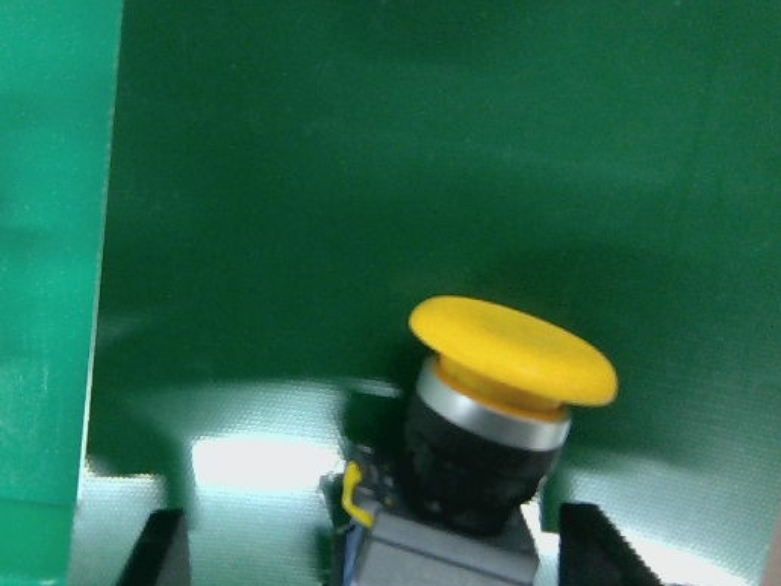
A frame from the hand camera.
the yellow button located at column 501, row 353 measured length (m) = 0.04
